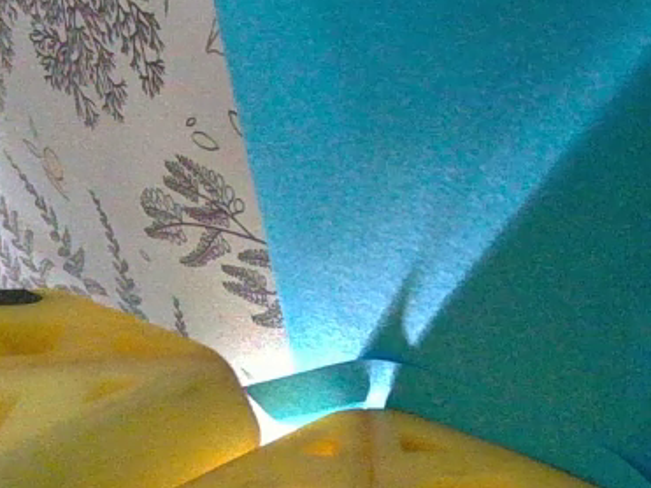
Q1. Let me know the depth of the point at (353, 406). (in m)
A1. 0.095 metres

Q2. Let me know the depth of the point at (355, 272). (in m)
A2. 0.082 metres

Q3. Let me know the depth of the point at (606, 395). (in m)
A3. 0.064 metres

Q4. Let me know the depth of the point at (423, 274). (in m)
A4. 0.074 metres

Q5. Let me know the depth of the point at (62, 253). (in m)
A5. 0.165 metres

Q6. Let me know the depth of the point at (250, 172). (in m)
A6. 0.092 metres

